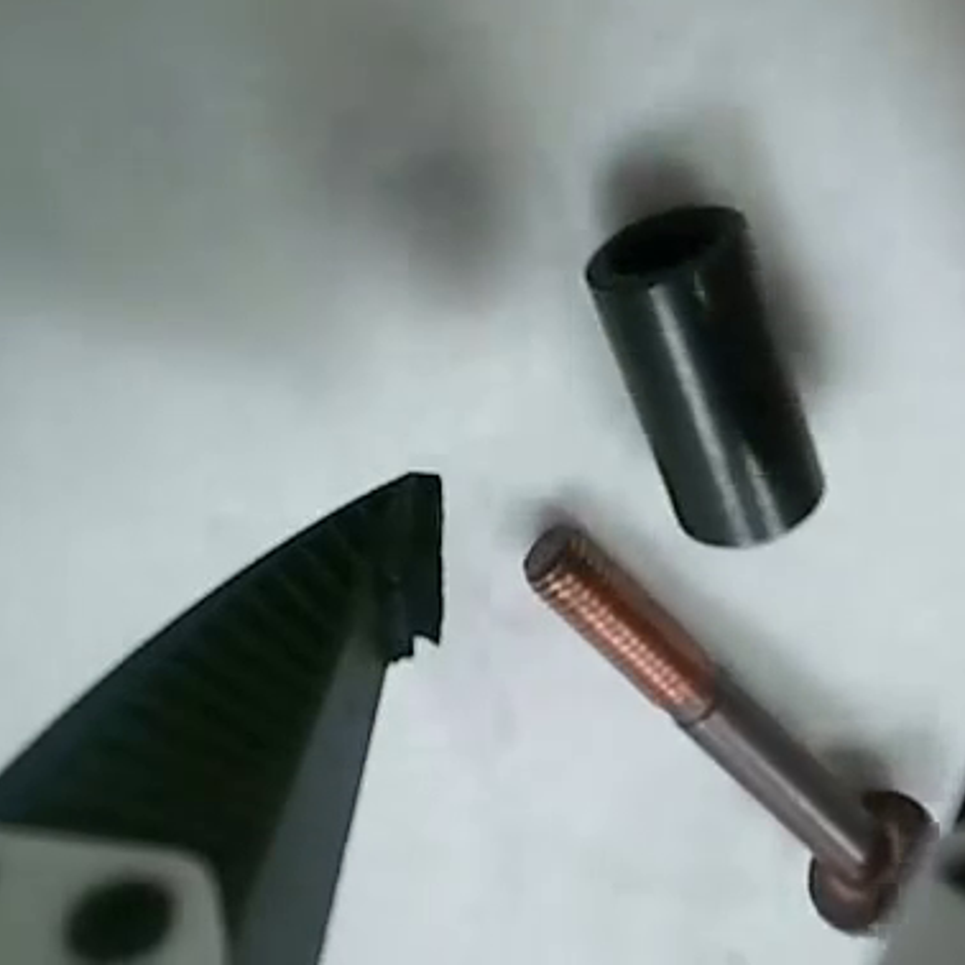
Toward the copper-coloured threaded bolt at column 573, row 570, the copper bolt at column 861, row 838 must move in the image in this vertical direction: up.
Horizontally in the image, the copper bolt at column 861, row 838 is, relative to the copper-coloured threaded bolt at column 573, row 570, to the right.
